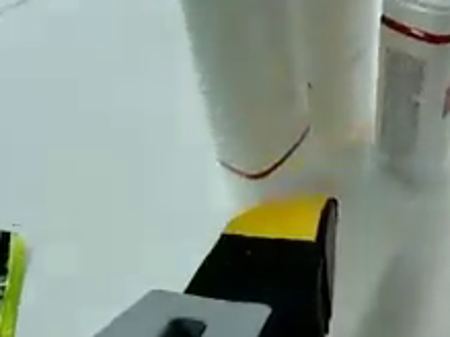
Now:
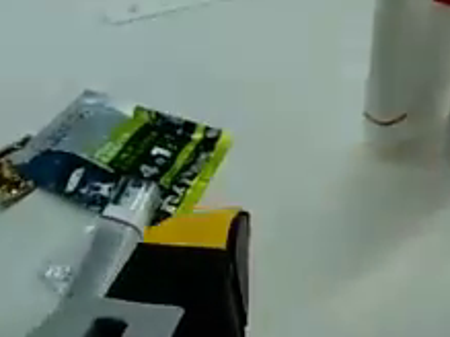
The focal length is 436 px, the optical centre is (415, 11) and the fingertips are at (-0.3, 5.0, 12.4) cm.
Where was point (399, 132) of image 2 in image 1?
[293, 176]
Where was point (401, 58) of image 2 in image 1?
[256, 46]
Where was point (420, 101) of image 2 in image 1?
[318, 105]
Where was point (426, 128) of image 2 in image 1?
[339, 149]
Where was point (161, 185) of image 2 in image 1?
out of view
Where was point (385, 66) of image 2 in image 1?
[229, 67]
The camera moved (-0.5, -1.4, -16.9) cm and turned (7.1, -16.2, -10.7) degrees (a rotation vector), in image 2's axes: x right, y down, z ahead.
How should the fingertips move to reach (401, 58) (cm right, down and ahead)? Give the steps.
In image 1: (256, 46)
Lens distortion: too large to triangulate
Depth ≈ 30.0 cm
Right of the camera = (x − centre x) × depth ÷ focal length = (401 − 415) × 30.0 ÷ 436 = -1.0 cm
Down from the camera = (y − centre y) × depth ÷ focal length = (58 − 11) × 30.0 ÷ 436 = 3.2 cm
From the fingertips = (right, down, depth) − fingertips = (-1.0, 3.2, 30.0) − (-0.3, 5.0, 12.4) = (-0.7, -1.8, 17.6) cm
If I closed now, would that point be between the fingertips? no
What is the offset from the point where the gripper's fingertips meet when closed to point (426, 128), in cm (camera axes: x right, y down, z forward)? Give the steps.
In image 1: (339, 149)
Lens distortion: small
Without the rotation = (339, 149) rotated by (-7.1, 16.2, 10.7) degrees = (432, 202)
Disparity in y = 202 − 128 = 74 px
Pixels from centre = 202 − 11 = 191 px
Depth = (focal length × move down − pixels from centre × move ahead) ÷ disparity = (436 × (-1.4) − 191 × (-16.9)) ÷ 74 = (-610.4 − (-3227.9)) ÷ 74 = 2617.5 ÷ 74 = 35.4 cm
Right of the camera ≈ 0.9 cm
Down from the camera ≈ 9.8 cm
From the fingertips = (right, down, depth) − fingertips = (0.9, 9.8, 35.4) − (-0.3, 5.0, 12.4) = (1.2, 4.8, 23.0) cm
If I closed now, would that point be between the fingertips? no
